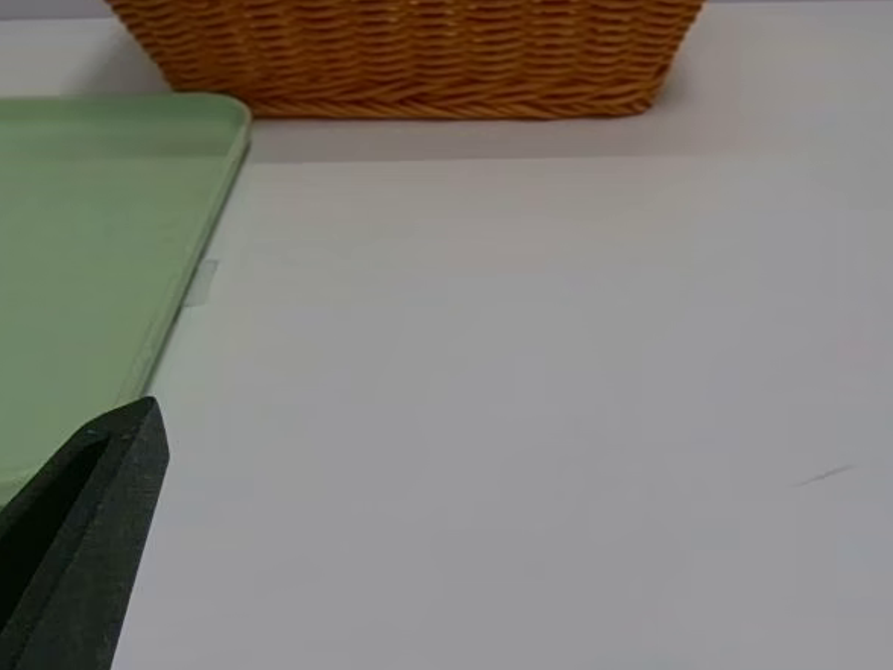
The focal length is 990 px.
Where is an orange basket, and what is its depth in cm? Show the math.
Position in the image: (403, 26)
Edge pixels: (119, 18), (694, 18)
Span in pixels = 694 − 119 = 575 px
Actual span ≈ 24.5 cm
Depth = focal length × actual span / span in pixels = 990 × 24.5 / 575 = 42.2 cm
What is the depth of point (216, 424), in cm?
29.9
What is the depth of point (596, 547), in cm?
25.6
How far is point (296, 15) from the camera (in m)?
0.415
